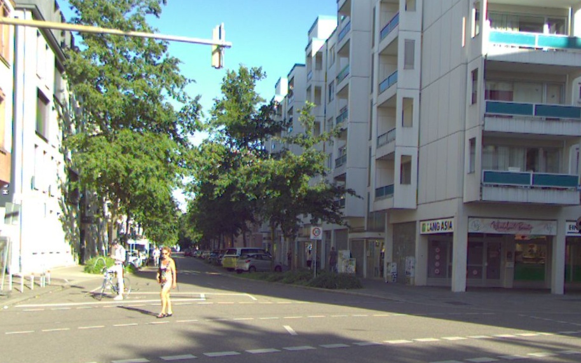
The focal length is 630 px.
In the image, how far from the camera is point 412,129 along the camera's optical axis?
32241 mm

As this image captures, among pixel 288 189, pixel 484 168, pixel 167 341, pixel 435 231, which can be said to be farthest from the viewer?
pixel 288 189

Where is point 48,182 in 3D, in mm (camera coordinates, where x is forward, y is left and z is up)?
(39464, 15521, -42)

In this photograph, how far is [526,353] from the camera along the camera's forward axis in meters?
9.31

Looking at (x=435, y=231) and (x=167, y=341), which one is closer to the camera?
(x=167, y=341)

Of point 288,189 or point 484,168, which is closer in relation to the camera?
point 484,168

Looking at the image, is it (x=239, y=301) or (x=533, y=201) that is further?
(x=533, y=201)

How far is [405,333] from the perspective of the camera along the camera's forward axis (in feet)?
36.4

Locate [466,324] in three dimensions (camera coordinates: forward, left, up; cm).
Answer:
(1293, -363, -284)

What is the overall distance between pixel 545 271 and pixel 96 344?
94.4 ft

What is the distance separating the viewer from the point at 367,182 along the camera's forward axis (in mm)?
35536

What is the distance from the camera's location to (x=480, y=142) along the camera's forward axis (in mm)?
28590

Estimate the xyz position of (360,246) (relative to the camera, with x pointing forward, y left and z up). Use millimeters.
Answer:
(39594, -4396, -3964)

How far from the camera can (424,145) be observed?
31.1 metres

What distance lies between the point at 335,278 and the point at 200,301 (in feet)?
41.1

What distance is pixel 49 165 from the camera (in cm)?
3960

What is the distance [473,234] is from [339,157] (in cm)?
1223

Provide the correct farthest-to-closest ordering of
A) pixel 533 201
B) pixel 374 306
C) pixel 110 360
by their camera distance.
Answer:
1. pixel 533 201
2. pixel 374 306
3. pixel 110 360

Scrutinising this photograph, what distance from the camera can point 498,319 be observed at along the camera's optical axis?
14.4 metres

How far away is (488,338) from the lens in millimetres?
10739

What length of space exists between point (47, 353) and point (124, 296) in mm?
10163

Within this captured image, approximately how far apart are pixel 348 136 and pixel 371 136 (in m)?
5.20

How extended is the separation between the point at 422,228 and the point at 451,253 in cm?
438
